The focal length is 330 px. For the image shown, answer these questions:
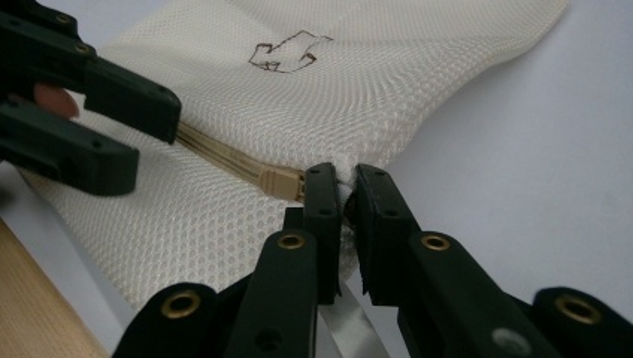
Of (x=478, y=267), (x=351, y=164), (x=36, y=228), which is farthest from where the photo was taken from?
(x=36, y=228)

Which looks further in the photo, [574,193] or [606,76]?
[606,76]

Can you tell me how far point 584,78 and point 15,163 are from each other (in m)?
0.297

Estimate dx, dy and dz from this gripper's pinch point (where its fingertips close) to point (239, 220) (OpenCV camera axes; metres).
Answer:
(-0.034, 0.007, -0.004)

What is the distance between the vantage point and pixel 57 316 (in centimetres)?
15.0

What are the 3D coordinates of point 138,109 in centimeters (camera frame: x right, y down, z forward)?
(-6.6, -2.6, 12.1)

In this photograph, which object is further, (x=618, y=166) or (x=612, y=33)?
(x=612, y=33)

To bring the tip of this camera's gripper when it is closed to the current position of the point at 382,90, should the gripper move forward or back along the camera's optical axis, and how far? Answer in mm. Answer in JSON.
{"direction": "forward", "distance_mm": 44}

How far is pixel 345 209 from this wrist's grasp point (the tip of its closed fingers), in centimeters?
1.3

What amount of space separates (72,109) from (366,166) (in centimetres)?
15.6

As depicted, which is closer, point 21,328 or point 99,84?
point 99,84

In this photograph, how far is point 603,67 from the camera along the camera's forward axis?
0.692 feet

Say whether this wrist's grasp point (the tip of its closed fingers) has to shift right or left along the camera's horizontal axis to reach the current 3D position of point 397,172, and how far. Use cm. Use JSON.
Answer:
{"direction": "right", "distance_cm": 3.6}

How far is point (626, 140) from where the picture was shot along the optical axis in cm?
17.6

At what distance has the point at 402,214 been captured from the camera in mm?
75

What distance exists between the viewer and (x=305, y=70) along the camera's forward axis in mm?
217

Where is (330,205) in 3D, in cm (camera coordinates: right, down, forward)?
(0.4, 0.7, 8.0)

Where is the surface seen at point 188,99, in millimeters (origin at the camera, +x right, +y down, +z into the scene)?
(-67, -42, 170)

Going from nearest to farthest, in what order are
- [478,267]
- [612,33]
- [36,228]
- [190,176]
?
1. [478,267]
2. [190,176]
3. [36,228]
4. [612,33]

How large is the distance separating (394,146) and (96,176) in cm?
10.0

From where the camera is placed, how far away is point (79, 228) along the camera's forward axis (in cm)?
14.0

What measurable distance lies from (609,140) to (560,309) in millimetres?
178

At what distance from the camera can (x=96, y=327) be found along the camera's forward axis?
147mm

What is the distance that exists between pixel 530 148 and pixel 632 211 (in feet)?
0.169

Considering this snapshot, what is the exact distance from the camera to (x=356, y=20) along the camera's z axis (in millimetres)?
262

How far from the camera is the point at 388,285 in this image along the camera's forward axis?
0.256ft
